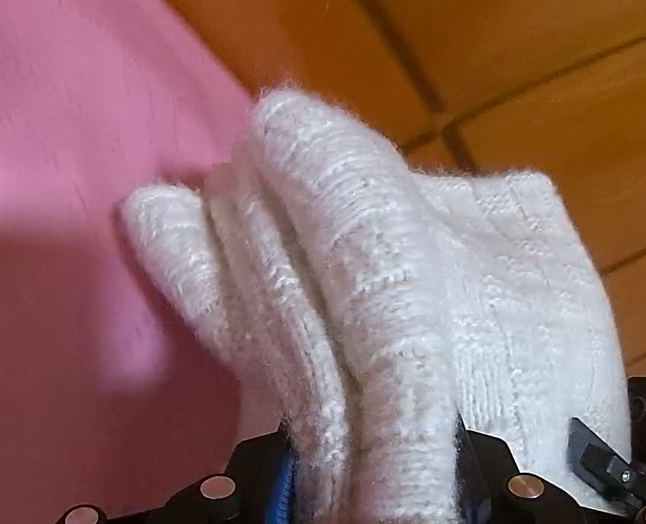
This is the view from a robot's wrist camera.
- How far apart, point to point, are the surface at (209, 36) and the surface at (530, 47) in millimetres?
= 353
- How far apart, point to point, are the surface at (323, 450) and the surface at (53, 278) in millimetres?
= 128
- How far apart, point to point, are the surface at (91, 107) and the surface at (71, 13) in millimetres?
= 83
- Quick one: depth of the surface at (530, 47) in millimetres?
= 436
- Which one's further back, the surface at (575, 148) or the surface at (91, 107)?
= surface at (575, 148)
- Which of these is closer to the viewer: the surface at (323, 450) or the surface at (53, 278)?
= surface at (323, 450)
- Of the surface at (209, 36) and the surface at (71, 13), which lies nearer to the camera?
= surface at (71, 13)
